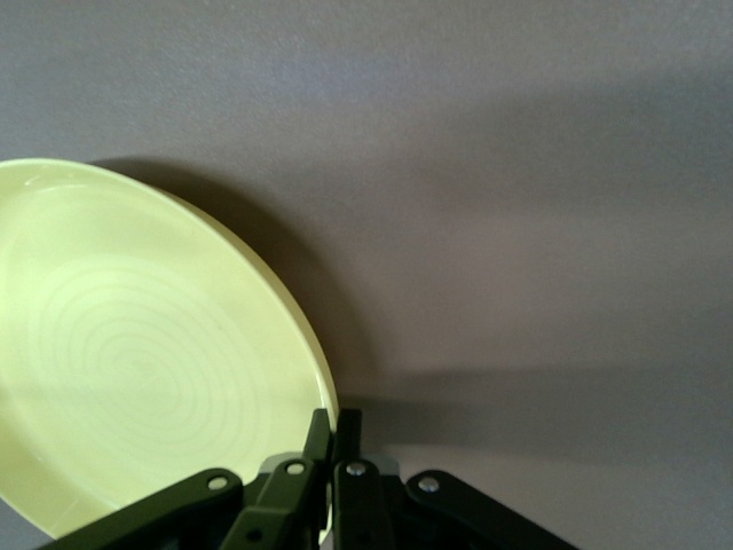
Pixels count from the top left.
Say the depth of the surface at x=352, y=130. Use centimeters. Return JSON.
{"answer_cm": 12.8}
Give me the depth of the surface at x=127, y=165. Use centimeters. Return JSON.
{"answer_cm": 14.7}
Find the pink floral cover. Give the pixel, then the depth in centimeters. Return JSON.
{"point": null, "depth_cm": null}
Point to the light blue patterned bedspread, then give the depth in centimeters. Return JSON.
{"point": null, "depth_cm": null}
At which pixel can you see the plate, and how far away, in centimeters? Return JSON.
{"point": [138, 355], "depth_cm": 17.6}
